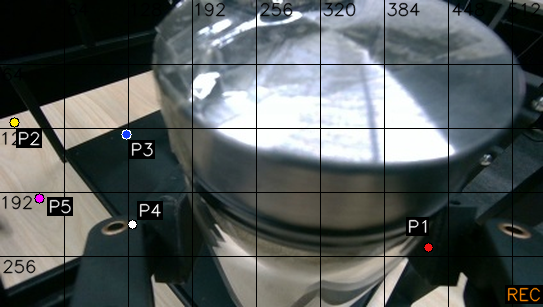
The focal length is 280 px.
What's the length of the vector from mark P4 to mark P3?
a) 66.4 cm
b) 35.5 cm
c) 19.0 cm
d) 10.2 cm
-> b
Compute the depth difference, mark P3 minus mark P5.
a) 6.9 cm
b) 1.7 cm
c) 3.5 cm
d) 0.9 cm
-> a
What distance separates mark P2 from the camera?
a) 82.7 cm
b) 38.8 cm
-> b
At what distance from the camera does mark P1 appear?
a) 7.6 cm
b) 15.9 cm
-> a
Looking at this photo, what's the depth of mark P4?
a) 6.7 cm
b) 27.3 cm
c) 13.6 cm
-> a
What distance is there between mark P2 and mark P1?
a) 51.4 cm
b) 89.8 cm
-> a
